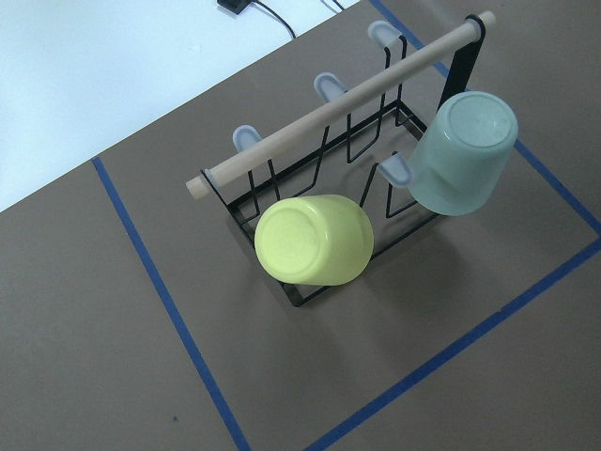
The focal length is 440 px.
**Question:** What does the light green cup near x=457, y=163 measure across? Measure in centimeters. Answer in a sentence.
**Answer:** To grasp the light green cup near x=457, y=163, the gripper must open about 6.5 cm.

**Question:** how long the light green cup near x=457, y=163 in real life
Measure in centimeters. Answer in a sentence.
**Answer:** A ruler laid along the light green cup near x=457, y=163 would read about 10.4 cm.

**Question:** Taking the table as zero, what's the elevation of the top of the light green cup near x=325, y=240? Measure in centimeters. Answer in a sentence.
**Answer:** Measured up from the table, the highest point of the light green cup near x=325, y=240 is at 16.6 cm.

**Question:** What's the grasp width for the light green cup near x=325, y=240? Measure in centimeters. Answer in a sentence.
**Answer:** The real width of the light green cup near x=325, y=240 is roughly 6.1 cm.

